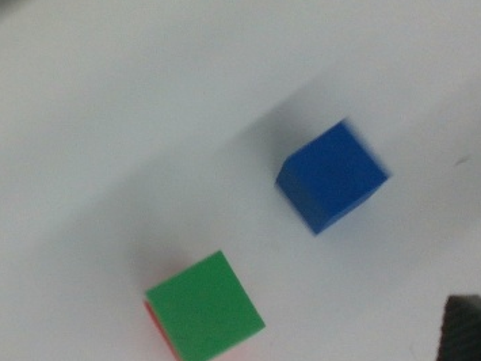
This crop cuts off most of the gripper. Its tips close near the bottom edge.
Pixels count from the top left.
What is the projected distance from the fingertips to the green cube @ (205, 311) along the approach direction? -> About 19.6 cm, forward only.
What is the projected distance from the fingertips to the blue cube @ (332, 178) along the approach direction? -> About 29.0 cm, forward only.
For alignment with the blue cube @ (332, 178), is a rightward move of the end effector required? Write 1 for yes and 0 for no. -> 1
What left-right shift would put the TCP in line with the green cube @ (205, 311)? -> Just about 1.5 cm to the right.
